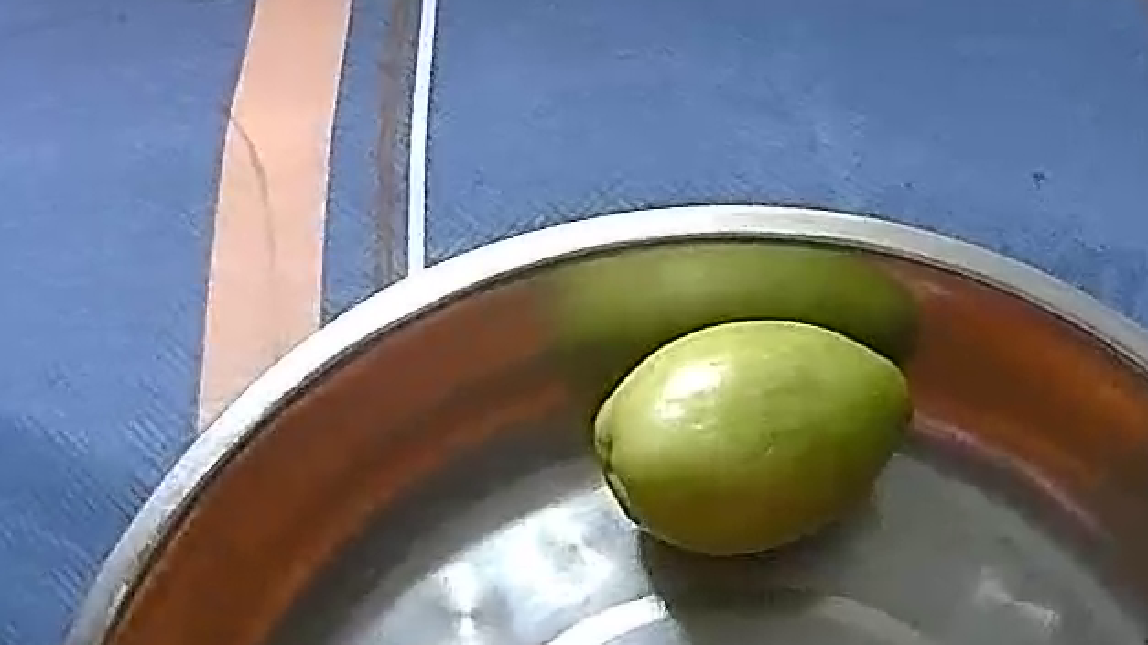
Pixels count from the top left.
Edge to edge, the green mango located at <746, 431> spans 5.3 centimetres.
